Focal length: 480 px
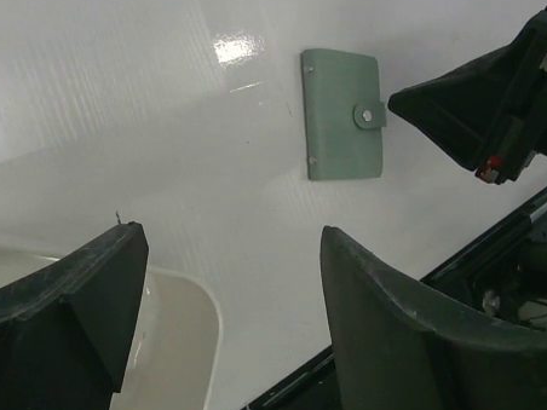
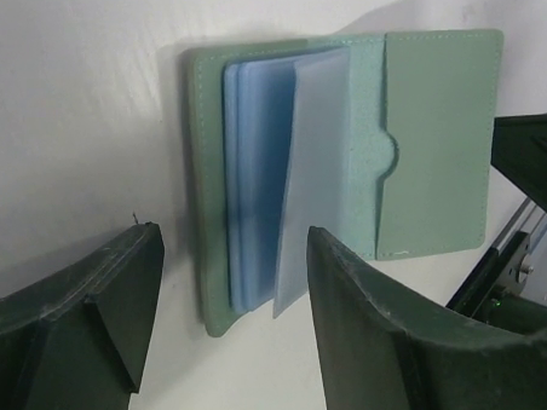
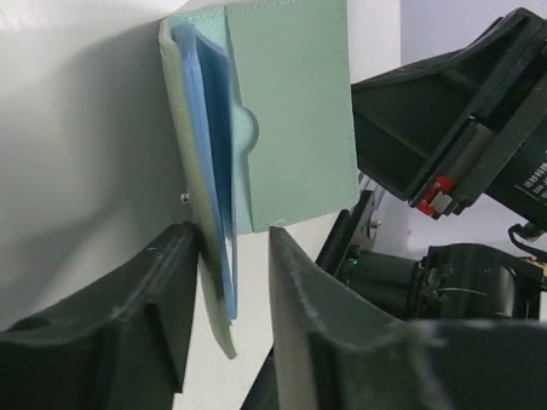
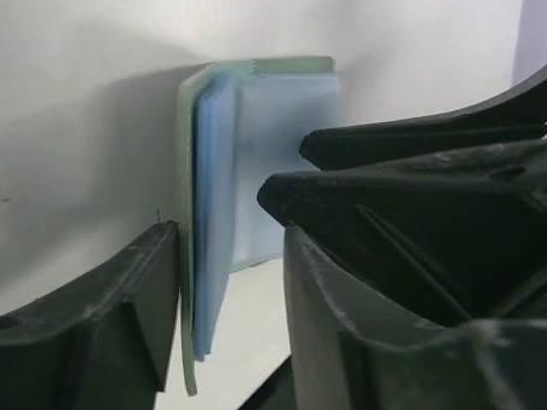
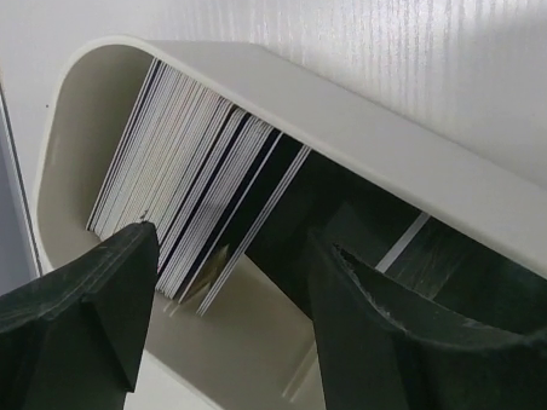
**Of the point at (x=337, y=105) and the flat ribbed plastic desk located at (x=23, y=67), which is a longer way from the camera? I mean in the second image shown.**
Of the pair the point at (x=337, y=105) and the flat ribbed plastic desk located at (x=23, y=67), the one farther out is the point at (x=337, y=105).

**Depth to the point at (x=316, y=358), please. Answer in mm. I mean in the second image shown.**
The depth at the point at (x=316, y=358) is 245 mm.

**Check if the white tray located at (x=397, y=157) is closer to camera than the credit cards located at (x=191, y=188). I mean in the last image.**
yes

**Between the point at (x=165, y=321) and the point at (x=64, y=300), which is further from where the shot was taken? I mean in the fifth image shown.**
Comparing the point at (x=165, y=321) and the point at (x=64, y=300), the more distant object is the point at (x=165, y=321).

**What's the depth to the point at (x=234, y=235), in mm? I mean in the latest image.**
The z-distance from the camera to the point at (x=234, y=235) is 187 mm.

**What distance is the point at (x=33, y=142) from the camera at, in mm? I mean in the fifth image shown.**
The camera is separated from the point at (x=33, y=142) by 298 mm.

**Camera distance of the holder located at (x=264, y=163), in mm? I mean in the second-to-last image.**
The holder located at (x=264, y=163) has a depth from the camera of 225 mm.

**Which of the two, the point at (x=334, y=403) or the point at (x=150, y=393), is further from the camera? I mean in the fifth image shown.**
Looking at the point at (x=334, y=403) and the point at (x=150, y=393), the one further back is the point at (x=150, y=393).

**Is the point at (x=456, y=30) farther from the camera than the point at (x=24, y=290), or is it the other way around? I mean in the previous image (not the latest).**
Of the point at (x=456, y=30) and the point at (x=24, y=290), the more remote from the camera is the point at (x=456, y=30).

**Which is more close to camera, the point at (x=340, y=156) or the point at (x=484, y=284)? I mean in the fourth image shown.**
Looking at the point at (x=340, y=156) and the point at (x=484, y=284), the camera sits closer to the point at (x=484, y=284).

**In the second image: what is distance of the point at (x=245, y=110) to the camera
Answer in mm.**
The point at (x=245, y=110) appears at a camera distance of 149 mm.

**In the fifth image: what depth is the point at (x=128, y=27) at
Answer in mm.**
The distance between the lens and the point at (x=128, y=27) is 242 mm.

